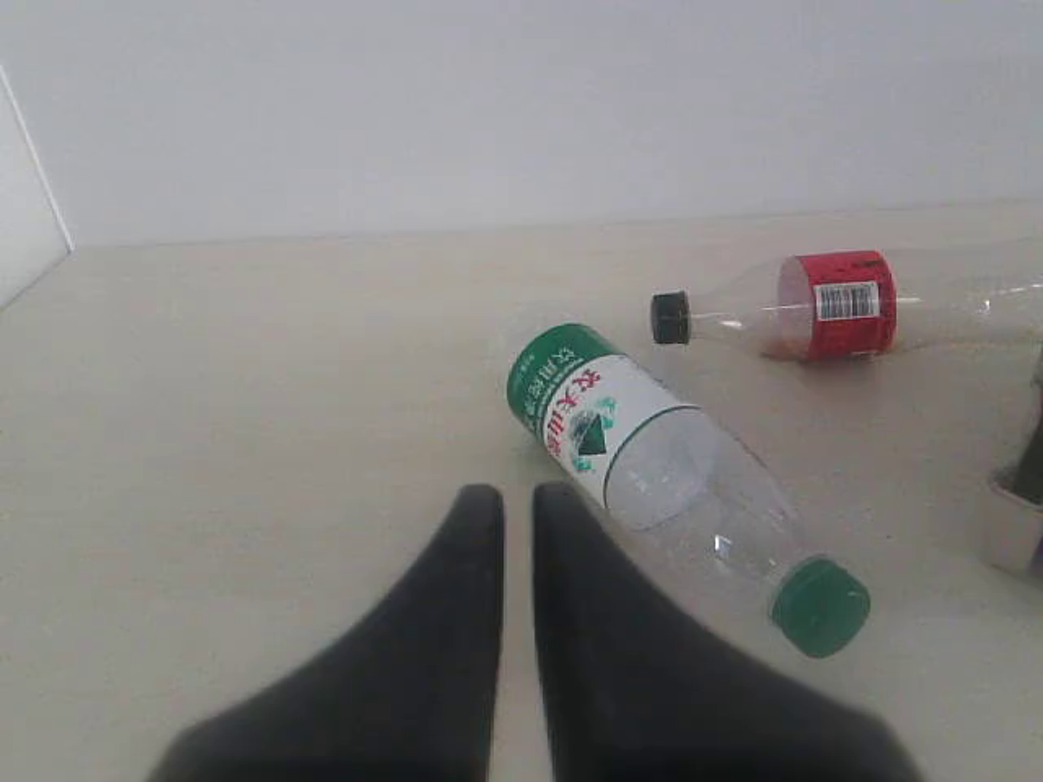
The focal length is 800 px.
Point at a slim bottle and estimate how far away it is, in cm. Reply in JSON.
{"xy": [649, 456], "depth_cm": 32.7}
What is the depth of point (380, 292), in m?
0.591
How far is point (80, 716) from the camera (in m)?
0.303
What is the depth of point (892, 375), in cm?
46.0
